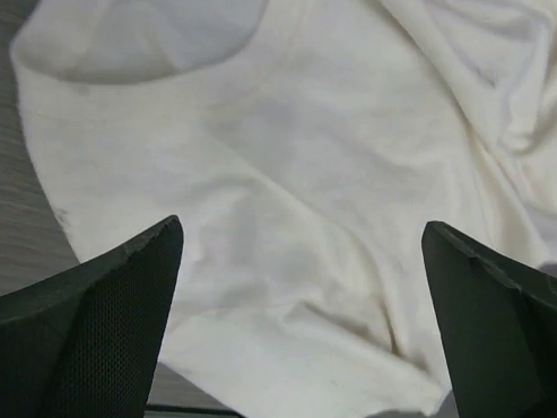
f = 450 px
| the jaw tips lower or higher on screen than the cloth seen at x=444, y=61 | lower |
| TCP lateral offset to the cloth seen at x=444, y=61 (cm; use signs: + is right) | 9.6 |
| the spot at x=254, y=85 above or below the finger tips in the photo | above |
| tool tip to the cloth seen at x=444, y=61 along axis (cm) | 18.1 |
